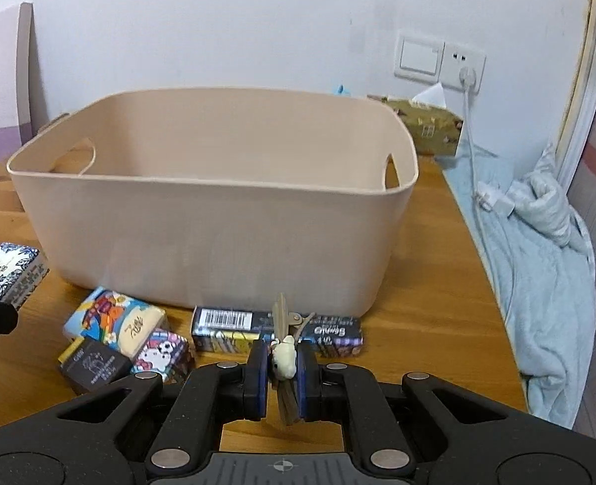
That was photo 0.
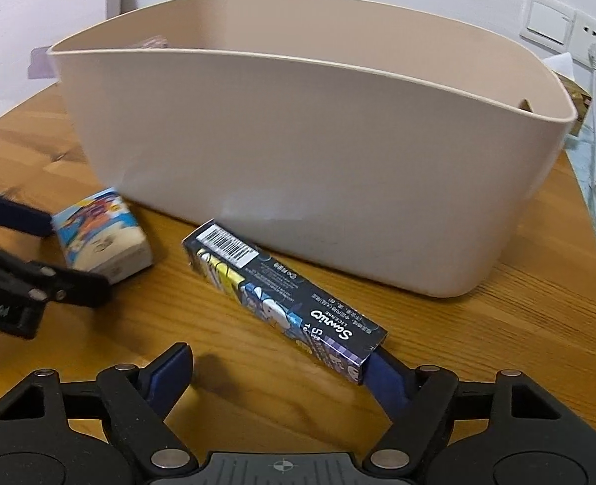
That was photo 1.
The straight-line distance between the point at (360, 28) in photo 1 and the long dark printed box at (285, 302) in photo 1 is 24.5 cm.
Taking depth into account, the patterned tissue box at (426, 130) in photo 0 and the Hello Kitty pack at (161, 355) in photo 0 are 47.8 cm apart.
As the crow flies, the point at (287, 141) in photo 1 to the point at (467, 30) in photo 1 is 21.5 cm.
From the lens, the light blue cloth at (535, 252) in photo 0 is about 49.0 cm away.
